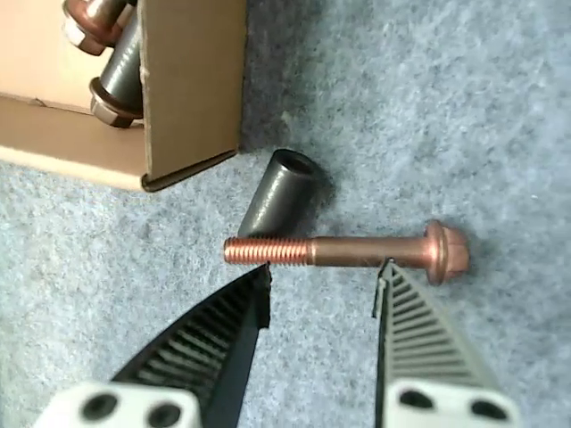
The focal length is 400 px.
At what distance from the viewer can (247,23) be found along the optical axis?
0.13m

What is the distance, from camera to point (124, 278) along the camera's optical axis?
192 mm

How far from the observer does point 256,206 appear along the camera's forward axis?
0.445 ft

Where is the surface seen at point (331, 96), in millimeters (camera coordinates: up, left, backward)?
(37, -15, -127)

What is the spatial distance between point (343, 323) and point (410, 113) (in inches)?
3.18

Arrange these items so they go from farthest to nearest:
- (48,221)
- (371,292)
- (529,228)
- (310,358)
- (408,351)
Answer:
(48,221) → (310,358) → (371,292) → (529,228) → (408,351)

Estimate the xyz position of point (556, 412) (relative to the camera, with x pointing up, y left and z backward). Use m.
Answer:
(-0.067, -0.092, -0.135)

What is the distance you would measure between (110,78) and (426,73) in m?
0.10

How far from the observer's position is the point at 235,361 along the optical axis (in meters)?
0.10

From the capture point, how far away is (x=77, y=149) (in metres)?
0.12

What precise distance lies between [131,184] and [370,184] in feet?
0.24

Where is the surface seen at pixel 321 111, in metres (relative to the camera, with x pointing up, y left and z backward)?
(0.033, -0.012, -0.130)

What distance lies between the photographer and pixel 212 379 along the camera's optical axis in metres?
0.09

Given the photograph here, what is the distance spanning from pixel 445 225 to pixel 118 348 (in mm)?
175

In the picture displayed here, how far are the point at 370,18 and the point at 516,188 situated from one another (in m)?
0.06

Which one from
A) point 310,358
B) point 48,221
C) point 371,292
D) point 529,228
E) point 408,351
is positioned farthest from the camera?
point 48,221

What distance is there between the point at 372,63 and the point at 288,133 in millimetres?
34

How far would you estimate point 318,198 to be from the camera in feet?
0.46

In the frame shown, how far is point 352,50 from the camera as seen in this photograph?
0.12 meters

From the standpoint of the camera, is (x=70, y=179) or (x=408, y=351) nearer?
(x=408, y=351)

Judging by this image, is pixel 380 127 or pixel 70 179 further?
pixel 70 179

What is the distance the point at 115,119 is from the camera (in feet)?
0.45

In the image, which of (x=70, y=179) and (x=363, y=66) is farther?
(x=70, y=179)
